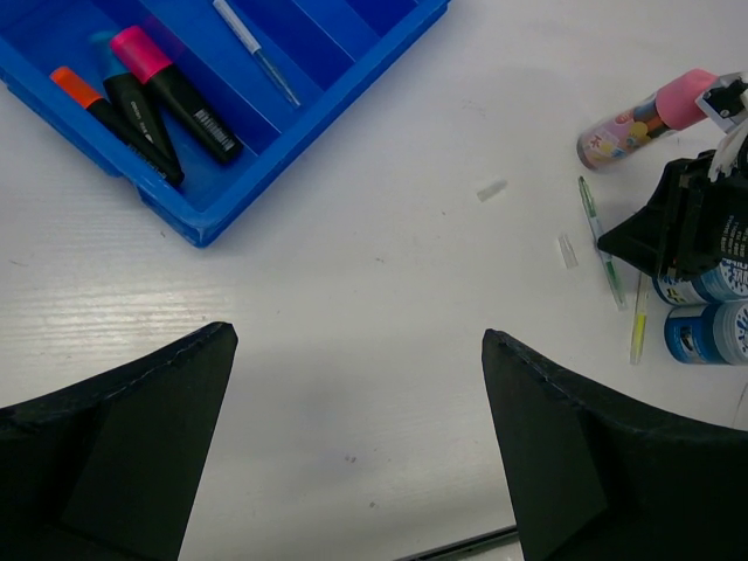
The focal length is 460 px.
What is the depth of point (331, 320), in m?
0.364
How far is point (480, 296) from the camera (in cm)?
41.6
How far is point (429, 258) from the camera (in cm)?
40.2
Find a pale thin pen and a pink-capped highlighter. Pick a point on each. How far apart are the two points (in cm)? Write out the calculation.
Pale thin pen: at (614, 279), depth ≈ 47.6 cm
Pink-capped highlighter: at (133, 47), depth ≈ 30.5 cm
Gap in the image plane ≈ 44.0 cm
Depth gap = 47.6 - 30.5 = 17.1 cm
Distance = √(gap in the image plane² + depth gap²) = √(44.0² + 17.1²) = 47.2 cm
